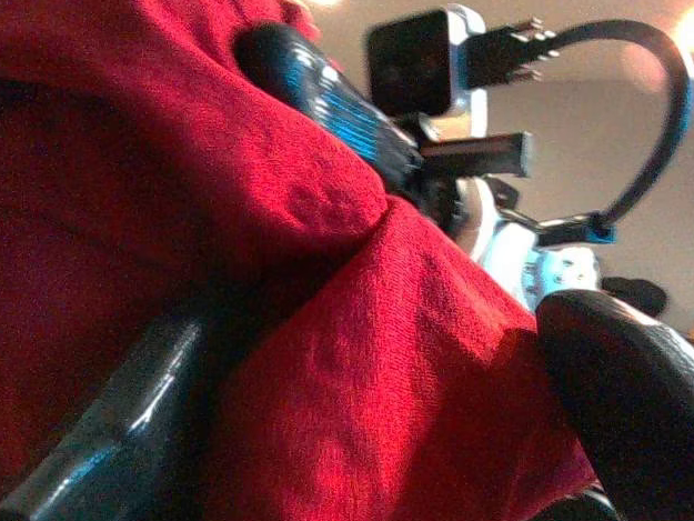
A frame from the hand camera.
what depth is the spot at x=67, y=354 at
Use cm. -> about 8.1 cm
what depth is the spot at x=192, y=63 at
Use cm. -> about 7.0 cm
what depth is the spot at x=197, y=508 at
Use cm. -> about 6.4 cm
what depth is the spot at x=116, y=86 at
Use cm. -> about 6.8 cm
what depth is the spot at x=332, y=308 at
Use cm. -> about 7.4 cm
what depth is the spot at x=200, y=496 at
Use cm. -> about 6.4 cm
